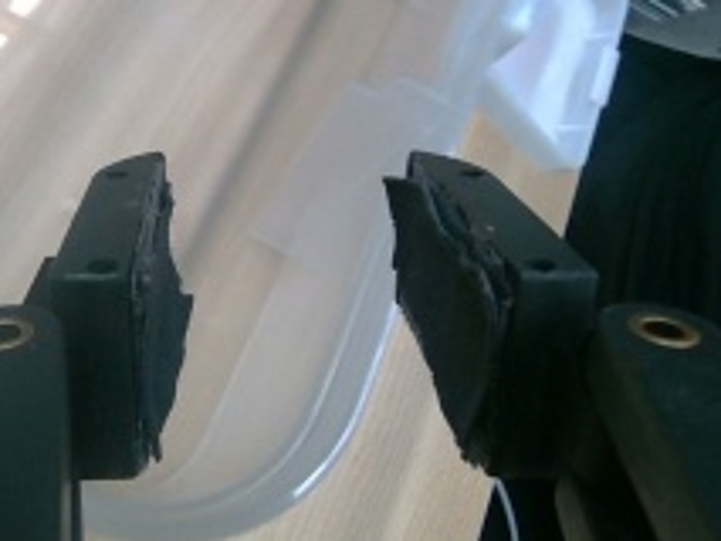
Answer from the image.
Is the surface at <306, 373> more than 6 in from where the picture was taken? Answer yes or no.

Yes

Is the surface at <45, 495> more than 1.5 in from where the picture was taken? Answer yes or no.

Yes

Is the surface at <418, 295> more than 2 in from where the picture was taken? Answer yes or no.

Yes

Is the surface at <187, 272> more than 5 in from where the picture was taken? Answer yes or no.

Yes

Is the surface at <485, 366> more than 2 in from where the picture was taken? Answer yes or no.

Yes

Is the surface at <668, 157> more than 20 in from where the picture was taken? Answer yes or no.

No

